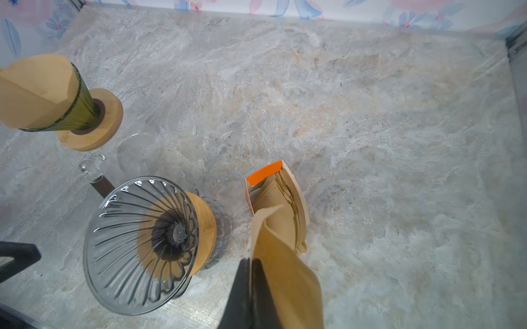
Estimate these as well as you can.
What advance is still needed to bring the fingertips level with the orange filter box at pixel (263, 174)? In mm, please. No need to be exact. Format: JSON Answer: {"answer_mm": 147}
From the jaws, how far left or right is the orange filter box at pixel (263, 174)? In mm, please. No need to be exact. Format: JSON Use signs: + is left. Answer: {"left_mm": -21}
